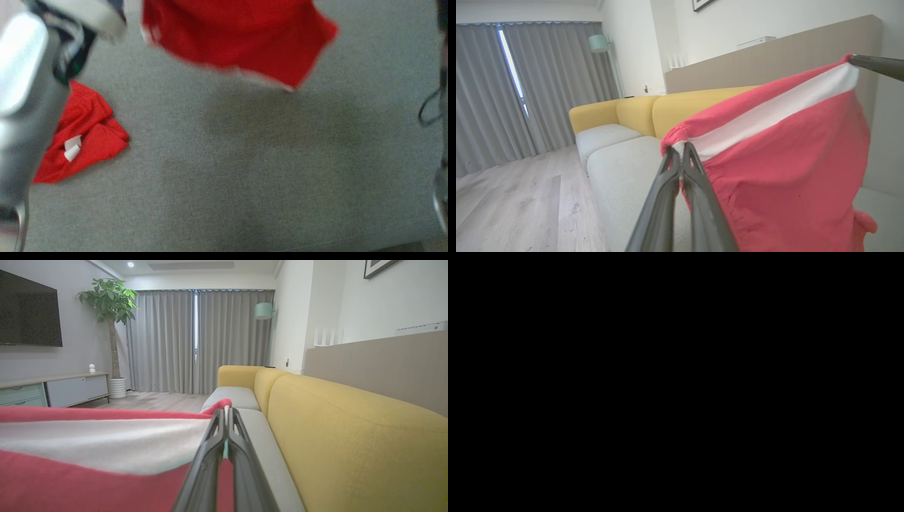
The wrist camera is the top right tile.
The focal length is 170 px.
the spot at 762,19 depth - 3.6 feet
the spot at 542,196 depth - 4.7 feet
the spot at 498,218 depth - 4.0 feet
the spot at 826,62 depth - 2.3 feet
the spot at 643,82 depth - 7.1 feet
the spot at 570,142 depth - 9.8 feet
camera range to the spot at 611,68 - 10.5 feet
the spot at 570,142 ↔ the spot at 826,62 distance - 11.4 feet
